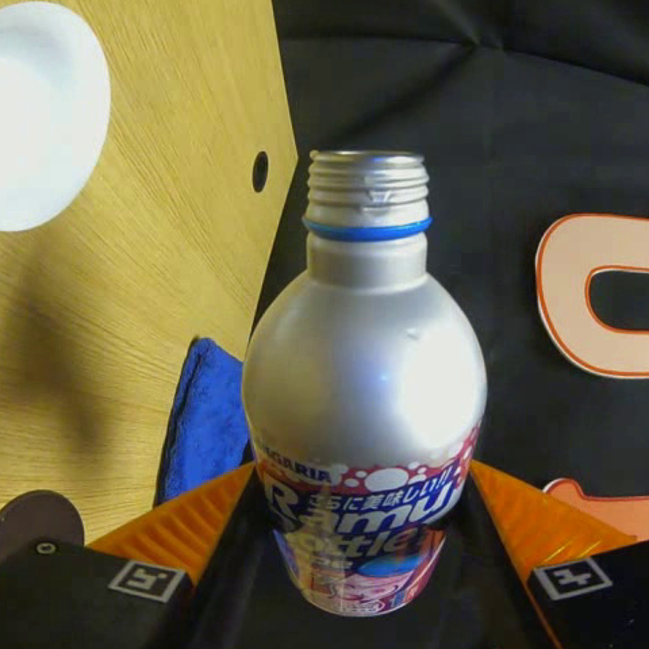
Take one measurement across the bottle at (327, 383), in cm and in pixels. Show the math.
Physical size ≈ 5.6 cm
Edges: (242, 383), (486, 383)
Size in the image = 486 − 242 = 244 px
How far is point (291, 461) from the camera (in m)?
0.089
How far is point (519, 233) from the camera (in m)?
0.557
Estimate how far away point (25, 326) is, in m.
0.211
